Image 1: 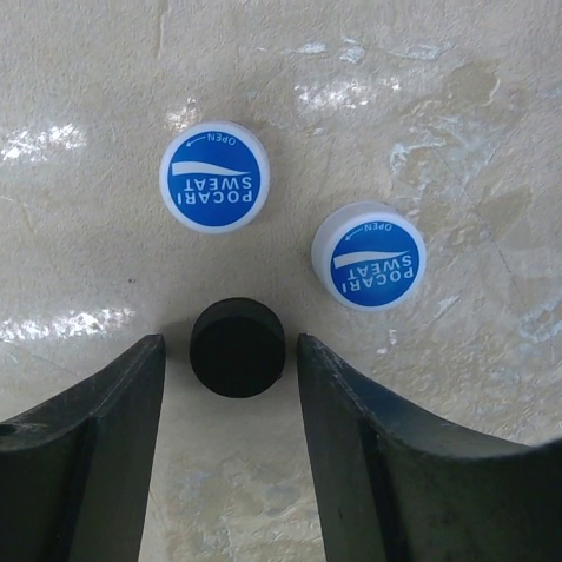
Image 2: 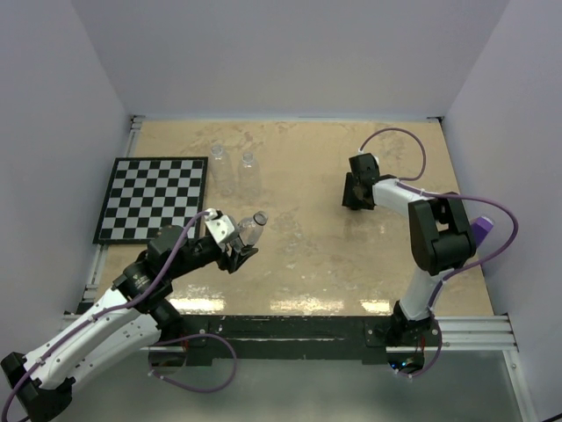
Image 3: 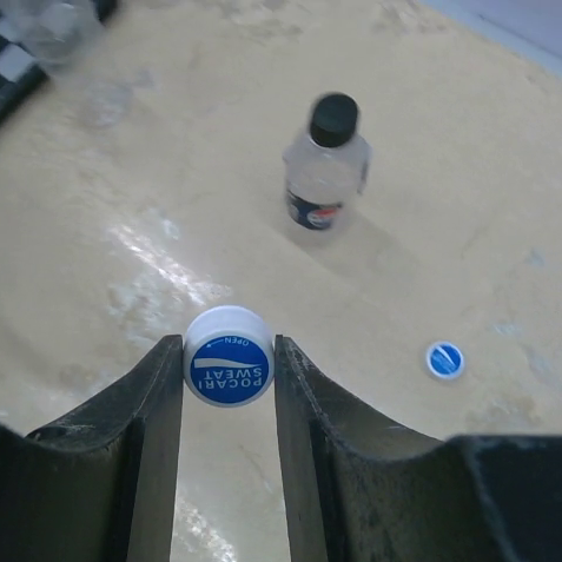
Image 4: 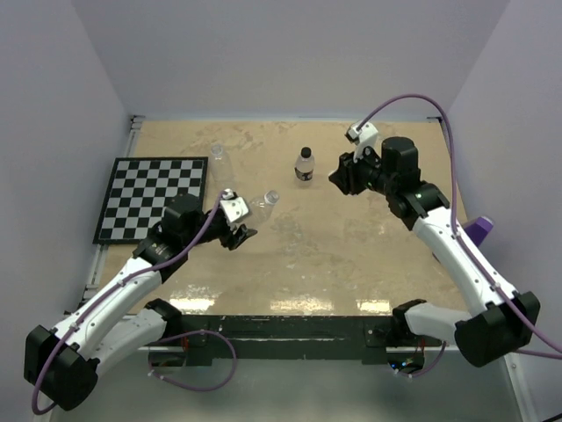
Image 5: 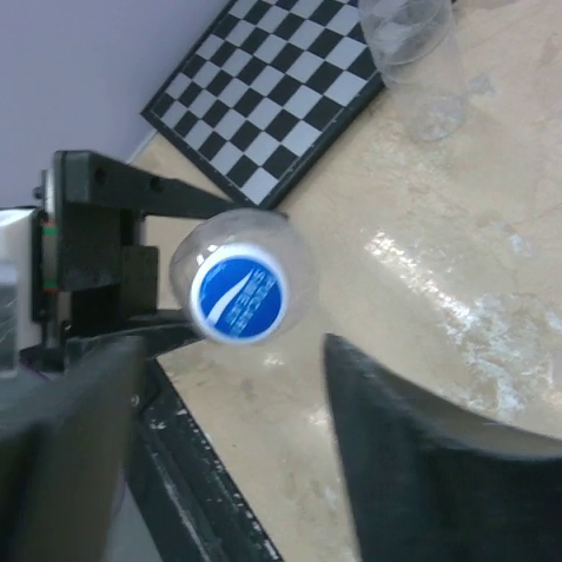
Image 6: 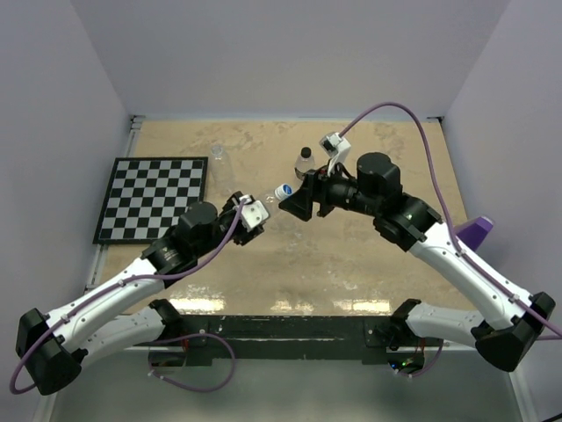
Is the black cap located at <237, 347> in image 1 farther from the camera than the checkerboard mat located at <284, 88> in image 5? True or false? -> false
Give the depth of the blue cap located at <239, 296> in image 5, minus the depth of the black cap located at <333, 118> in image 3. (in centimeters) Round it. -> -15 centimeters
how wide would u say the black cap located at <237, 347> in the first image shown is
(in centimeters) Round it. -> 3 centimeters
